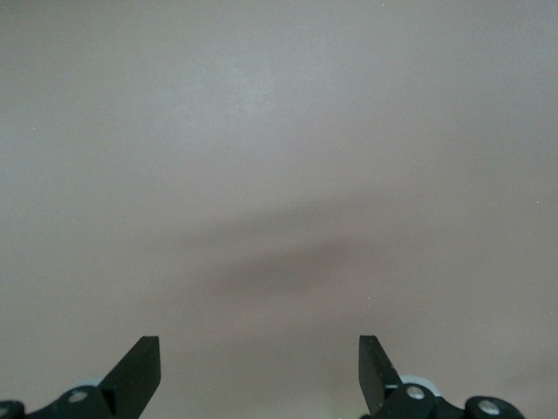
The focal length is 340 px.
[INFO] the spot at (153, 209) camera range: 0.56 m
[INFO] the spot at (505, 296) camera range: 0.62 m
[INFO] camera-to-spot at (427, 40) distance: 0.52 m
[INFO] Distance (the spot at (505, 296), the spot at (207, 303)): 0.55 m
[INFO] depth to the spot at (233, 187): 0.55 m
